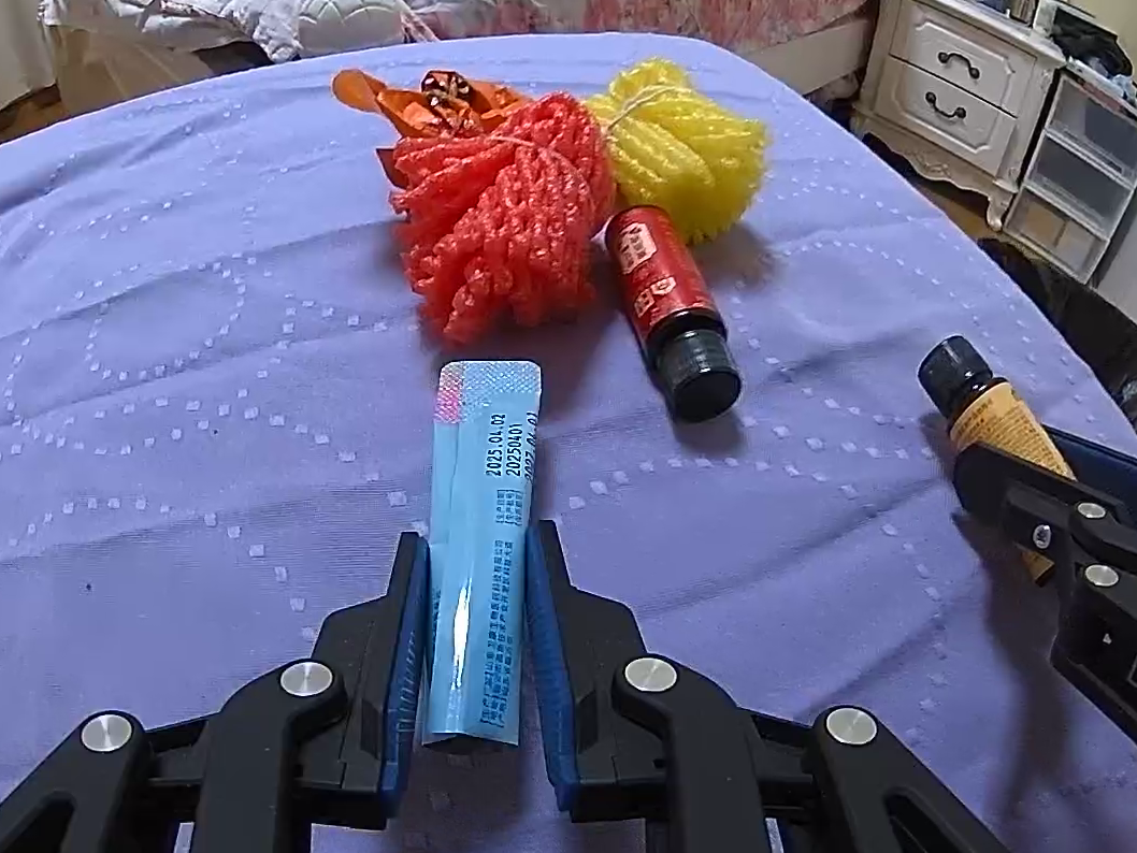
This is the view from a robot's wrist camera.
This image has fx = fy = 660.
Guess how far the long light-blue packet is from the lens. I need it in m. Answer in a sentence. The distance between the lens and the long light-blue packet is 0.143 m.
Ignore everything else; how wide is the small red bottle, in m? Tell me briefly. The small red bottle has a width of 0.022 m.
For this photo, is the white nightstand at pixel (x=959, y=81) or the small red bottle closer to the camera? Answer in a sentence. Between the small red bottle and the white nightstand at pixel (x=959, y=81), the nearer to the camera turns out to be the small red bottle.
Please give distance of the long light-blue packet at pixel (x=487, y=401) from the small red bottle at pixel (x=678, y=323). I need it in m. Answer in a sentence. The estimated distance from the small red bottle at pixel (x=678, y=323) to the long light-blue packet at pixel (x=487, y=401) is 0.059 m.
